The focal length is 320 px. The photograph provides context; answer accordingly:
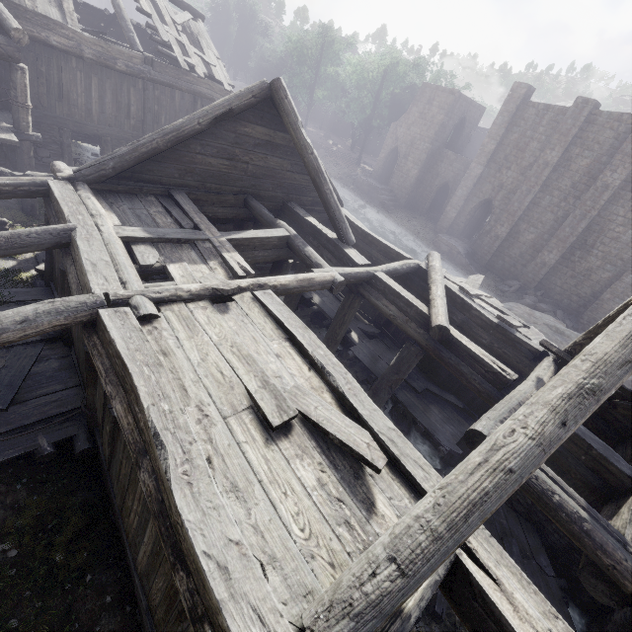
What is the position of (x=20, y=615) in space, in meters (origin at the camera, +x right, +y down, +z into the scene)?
(-4.02, 4.08, 4.30)

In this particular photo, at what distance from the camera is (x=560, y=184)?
23484 mm

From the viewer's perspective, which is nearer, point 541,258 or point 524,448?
point 524,448

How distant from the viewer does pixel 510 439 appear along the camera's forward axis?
9.84 ft

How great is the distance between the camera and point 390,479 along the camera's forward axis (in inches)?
156

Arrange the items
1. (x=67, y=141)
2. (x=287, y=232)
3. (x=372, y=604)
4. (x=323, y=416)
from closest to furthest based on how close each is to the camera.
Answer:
(x=372, y=604), (x=323, y=416), (x=287, y=232), (x=67, y=141)

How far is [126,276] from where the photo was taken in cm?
499

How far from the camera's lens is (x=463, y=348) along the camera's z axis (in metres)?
7.30

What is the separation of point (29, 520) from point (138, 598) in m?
2.13

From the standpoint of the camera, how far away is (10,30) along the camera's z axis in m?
8.70

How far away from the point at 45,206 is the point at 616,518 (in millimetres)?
12182

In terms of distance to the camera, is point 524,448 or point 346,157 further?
point 346,157

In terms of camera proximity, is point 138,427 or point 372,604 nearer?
point 372,604

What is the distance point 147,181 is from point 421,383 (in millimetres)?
9867

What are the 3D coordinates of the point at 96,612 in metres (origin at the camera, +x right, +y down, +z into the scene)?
(-3.16, 4.27, 4.55)

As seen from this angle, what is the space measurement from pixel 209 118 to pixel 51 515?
8749 millimetres

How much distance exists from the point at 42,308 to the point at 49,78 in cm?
1264

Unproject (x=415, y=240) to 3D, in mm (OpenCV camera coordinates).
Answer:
(9353, -7120, 29781)

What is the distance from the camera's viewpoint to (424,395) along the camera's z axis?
10148 millimetres

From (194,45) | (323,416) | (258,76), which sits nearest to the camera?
(323,416)

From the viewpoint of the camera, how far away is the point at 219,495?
123 inches

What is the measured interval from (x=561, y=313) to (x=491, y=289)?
4964 mm

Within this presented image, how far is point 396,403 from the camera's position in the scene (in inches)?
480
